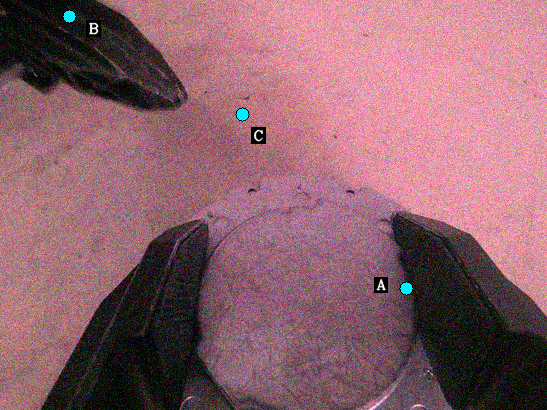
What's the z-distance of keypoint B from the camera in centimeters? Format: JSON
{"estimate_cm": 10.5}
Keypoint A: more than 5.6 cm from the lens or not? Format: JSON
{"estimate": true}
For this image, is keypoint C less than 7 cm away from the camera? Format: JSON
{"estimate": false}
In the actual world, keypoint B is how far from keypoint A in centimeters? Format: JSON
{"estimate_cm": 12.8}
